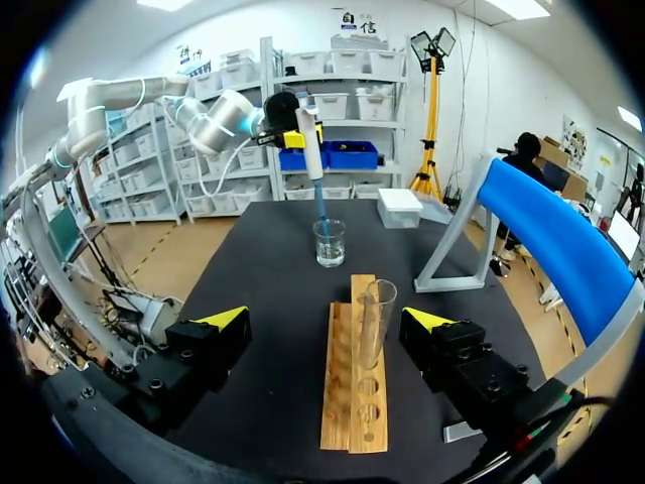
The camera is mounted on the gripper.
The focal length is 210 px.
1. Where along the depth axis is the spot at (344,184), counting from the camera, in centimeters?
211.2 cm
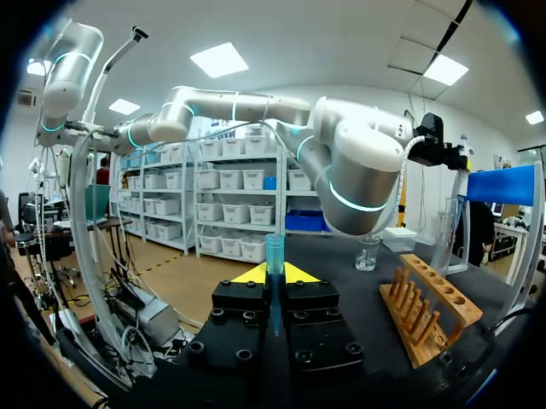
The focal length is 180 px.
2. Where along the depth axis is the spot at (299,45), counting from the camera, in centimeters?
152.5 cm
